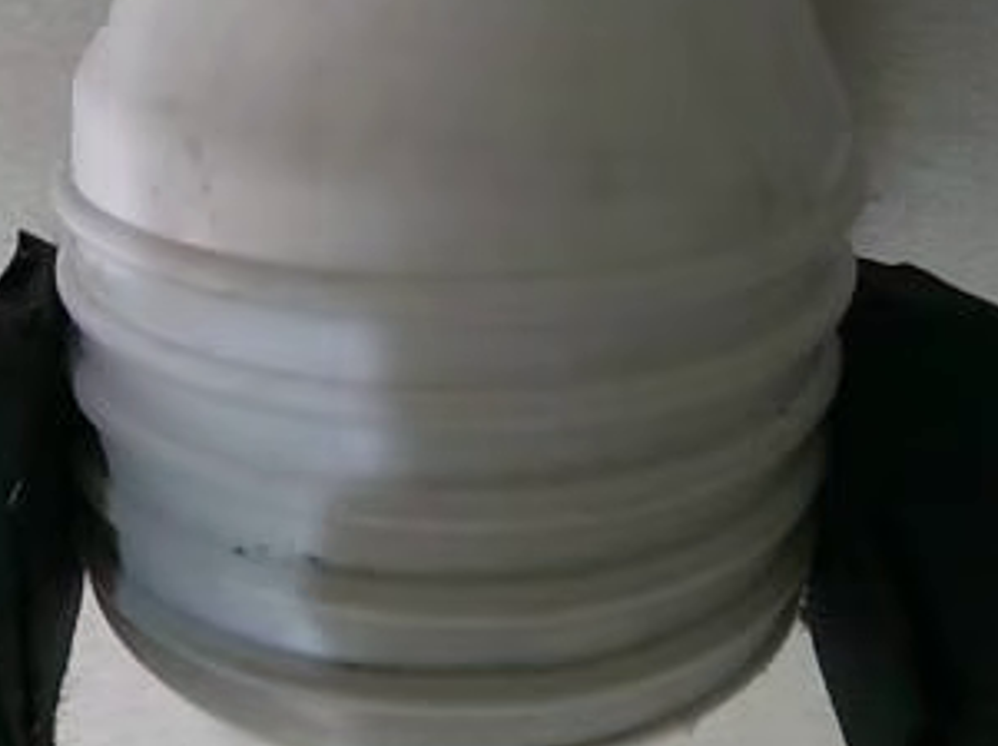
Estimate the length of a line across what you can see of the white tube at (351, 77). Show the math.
Actual size ~ 4.1 cm
Edge pixels: (81, 77), (830, 77)
Size in the image = 830 - 81 = 749 px
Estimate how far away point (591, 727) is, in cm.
7.0
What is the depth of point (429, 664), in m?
0.068
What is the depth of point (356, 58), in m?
0.066
